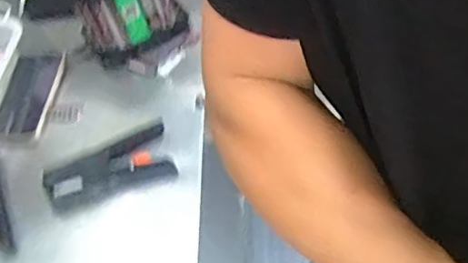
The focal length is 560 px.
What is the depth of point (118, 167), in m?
0.75
